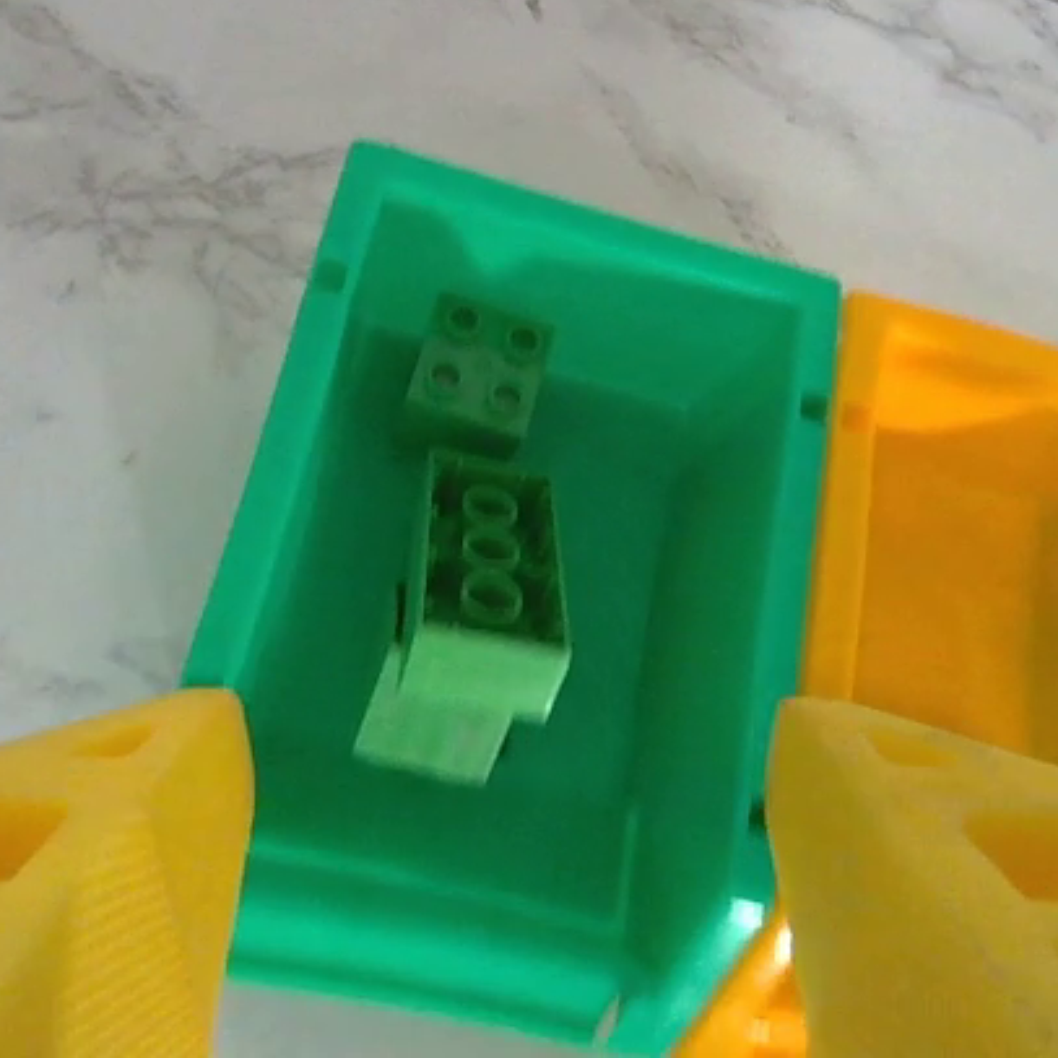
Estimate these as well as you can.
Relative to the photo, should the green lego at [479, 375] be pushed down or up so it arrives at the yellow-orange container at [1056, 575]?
Down
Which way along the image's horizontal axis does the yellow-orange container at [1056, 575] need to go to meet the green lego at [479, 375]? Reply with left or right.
Left
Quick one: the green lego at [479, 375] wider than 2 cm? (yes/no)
Yes
